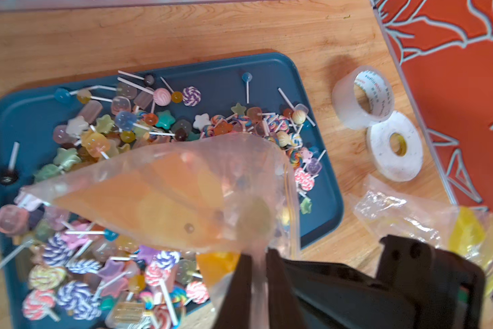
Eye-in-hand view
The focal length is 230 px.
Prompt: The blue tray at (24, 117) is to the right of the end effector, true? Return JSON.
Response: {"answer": false}

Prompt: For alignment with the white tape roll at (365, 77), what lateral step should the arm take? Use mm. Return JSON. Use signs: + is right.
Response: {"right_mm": 193}

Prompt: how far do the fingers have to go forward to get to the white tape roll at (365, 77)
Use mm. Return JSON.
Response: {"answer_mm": 336}

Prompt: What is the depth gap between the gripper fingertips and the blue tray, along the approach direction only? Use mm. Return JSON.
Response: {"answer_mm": 167}

